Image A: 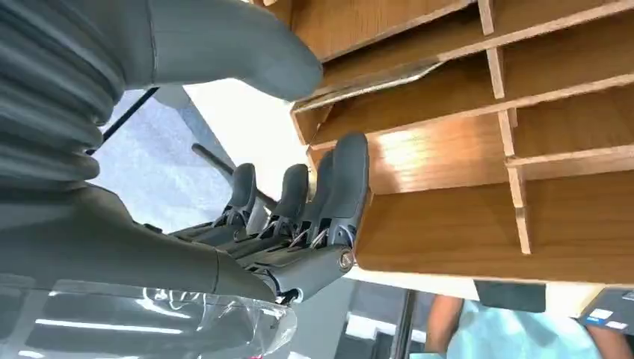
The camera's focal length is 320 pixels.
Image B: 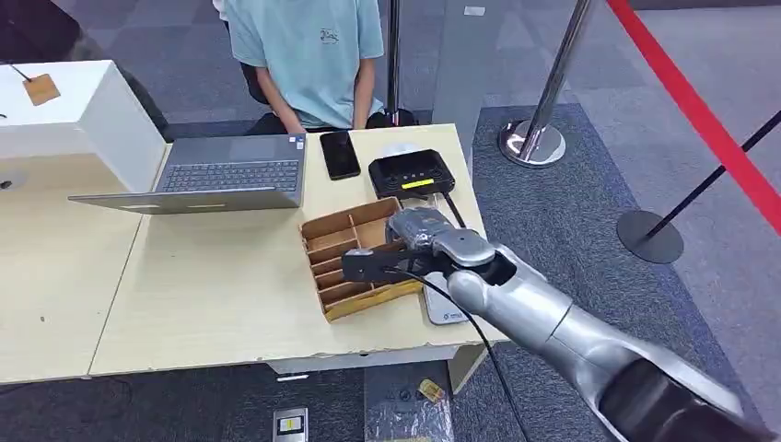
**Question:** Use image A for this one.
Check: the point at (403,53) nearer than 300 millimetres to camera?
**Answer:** Yes

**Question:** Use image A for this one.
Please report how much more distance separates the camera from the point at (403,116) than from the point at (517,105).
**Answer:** 33 millimetres

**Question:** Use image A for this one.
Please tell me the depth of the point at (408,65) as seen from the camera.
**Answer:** 145 millimetres

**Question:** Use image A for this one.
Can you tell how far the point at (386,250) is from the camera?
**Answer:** 211 millimetres

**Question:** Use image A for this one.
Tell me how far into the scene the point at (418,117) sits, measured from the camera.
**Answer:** 158 millimetres

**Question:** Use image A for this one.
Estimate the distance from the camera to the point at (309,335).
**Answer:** 1038 millimetres

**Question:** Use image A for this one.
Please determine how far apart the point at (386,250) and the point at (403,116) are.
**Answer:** 91 millimetres

